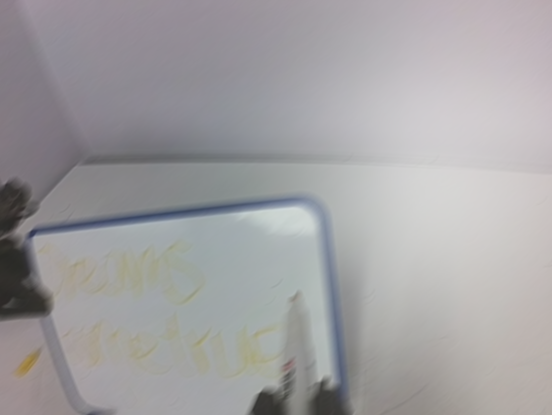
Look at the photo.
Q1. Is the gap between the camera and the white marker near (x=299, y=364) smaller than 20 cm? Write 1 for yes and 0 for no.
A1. 1

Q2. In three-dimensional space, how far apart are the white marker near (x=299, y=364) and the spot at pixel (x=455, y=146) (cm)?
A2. 57.4

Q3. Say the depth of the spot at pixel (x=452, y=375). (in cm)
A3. 32.3

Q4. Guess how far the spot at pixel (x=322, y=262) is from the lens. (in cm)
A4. 27.0

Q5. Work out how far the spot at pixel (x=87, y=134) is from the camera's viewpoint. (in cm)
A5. 87.6

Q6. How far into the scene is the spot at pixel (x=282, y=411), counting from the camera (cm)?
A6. 8.3

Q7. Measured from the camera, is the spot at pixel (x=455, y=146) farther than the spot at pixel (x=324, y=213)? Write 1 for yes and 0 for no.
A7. 1

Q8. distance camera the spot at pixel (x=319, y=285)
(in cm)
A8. 27.3

